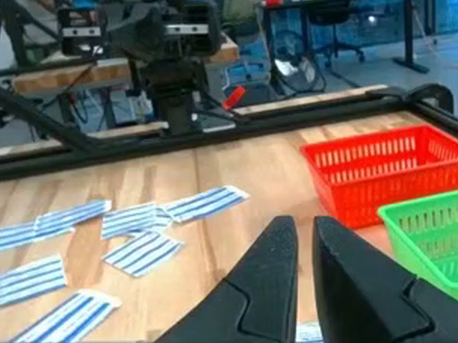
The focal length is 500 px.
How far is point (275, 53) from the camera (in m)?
4.281
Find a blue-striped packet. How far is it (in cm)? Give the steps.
Position in the image: (150, 247)
Edge pixels: (117, 268), (170, 238)
Apparent size = sqrt((170 - 117)^2 + (268 - 238)^2) = 61 px
Real size: about 5.9 cm
Distance = focal length * real size / apparent size = 500 * 5.9 / 61 = 48.4 cm
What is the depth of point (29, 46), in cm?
190.4
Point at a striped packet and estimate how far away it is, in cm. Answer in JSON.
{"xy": [38, 277], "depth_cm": 46.3}
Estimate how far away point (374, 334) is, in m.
0.067
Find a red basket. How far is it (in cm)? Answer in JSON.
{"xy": [351, 159], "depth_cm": 55.0}
